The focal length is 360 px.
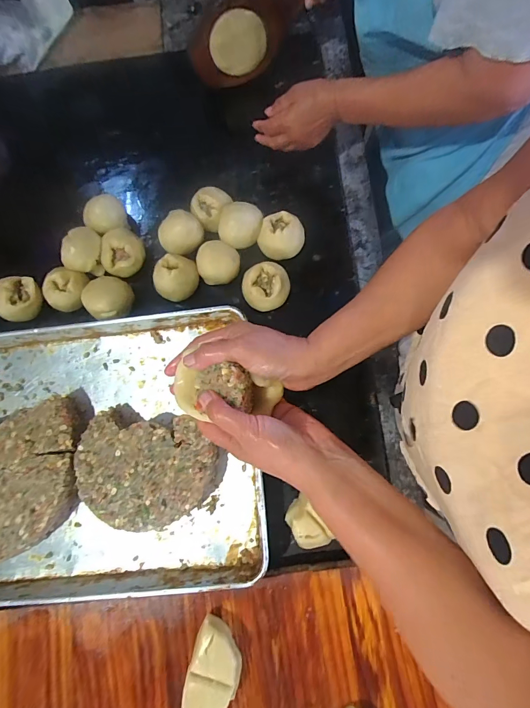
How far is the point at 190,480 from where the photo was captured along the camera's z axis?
51.0cm

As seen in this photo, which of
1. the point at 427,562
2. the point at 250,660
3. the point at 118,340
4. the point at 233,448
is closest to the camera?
the point at 427,562

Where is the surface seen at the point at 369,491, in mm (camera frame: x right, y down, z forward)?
(82, 108, 281)

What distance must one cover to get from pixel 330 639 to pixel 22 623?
0.43 meters

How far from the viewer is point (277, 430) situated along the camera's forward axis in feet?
0.99

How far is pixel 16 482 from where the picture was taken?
0.53 metres

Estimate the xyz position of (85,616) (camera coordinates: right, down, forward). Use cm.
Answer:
(-25.6, 37.3, 51.1)

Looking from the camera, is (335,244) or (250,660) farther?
(335,244)

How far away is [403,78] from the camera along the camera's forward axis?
0.46 metres

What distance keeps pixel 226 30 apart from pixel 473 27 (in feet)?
1.42

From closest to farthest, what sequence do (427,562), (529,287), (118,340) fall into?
(529,287) → (427,562) → (118,340)

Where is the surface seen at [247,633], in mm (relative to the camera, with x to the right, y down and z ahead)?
(-24, 382, 492)

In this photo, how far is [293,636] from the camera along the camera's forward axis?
0.48m

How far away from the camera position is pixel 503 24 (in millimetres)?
352

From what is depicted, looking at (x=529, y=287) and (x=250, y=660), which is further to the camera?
(x=250, y=660)

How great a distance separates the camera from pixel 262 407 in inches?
14.06

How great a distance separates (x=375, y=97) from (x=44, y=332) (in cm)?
60.9

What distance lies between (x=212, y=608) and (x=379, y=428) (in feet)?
1.15

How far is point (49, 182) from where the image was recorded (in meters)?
0.74

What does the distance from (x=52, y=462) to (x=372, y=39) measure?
0.79m

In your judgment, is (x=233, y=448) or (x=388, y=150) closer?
(x=233, y=448)

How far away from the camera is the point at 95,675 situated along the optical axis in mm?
497

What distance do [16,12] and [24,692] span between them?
3.954ft
